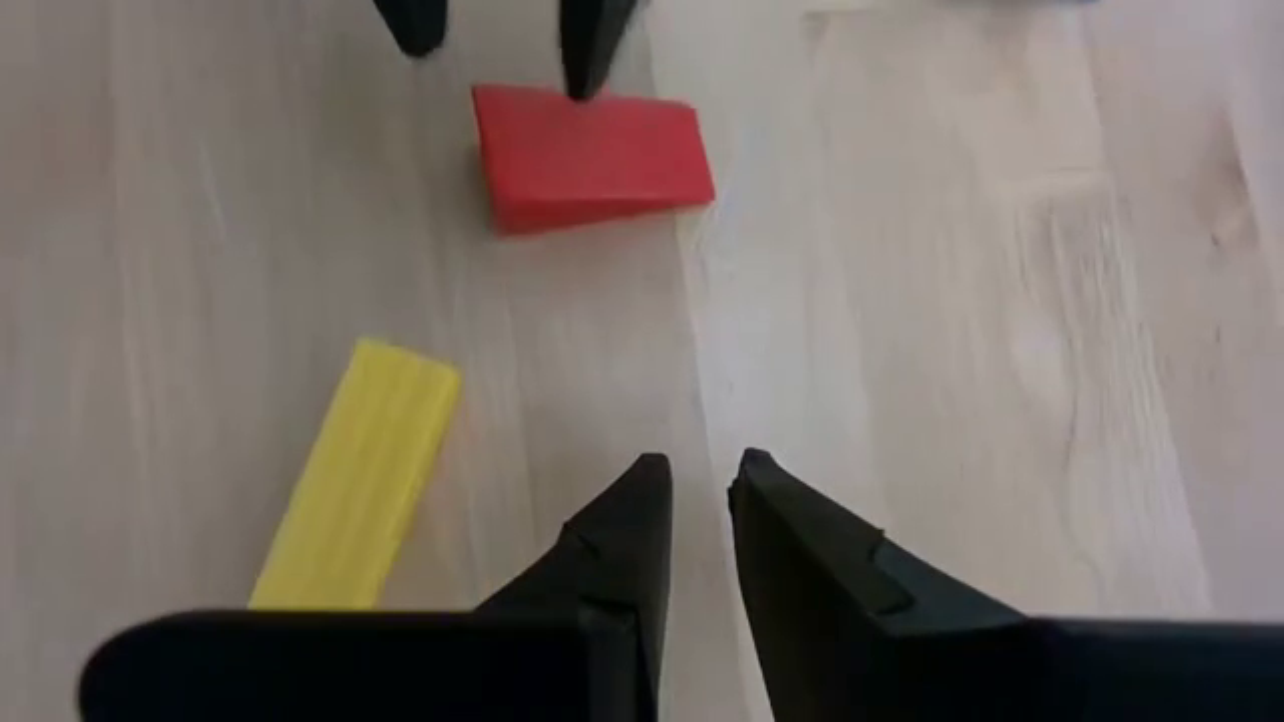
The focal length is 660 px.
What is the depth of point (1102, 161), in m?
0.201
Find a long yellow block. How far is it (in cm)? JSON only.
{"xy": [362, 502], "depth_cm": 14.6}
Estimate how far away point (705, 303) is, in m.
0.178
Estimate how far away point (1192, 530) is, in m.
0.188
